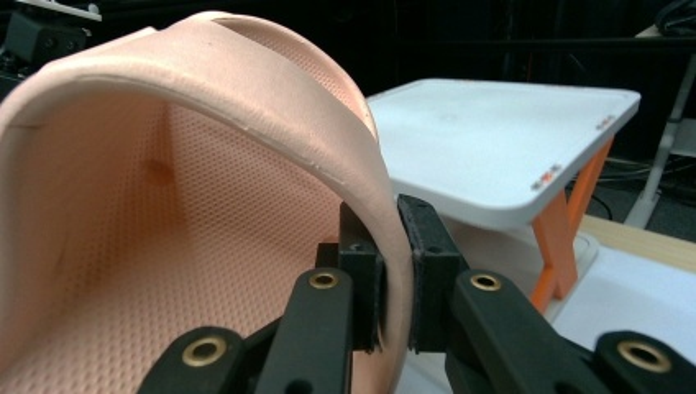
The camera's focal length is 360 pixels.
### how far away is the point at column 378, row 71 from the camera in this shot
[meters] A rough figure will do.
around 1.65 m

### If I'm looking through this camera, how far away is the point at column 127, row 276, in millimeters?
around 127 mm

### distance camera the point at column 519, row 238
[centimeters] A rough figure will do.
around 41 cm

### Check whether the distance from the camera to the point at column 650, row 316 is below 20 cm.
no

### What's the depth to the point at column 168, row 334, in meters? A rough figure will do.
around 0.12 m

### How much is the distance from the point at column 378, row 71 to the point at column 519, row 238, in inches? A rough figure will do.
around 55 in

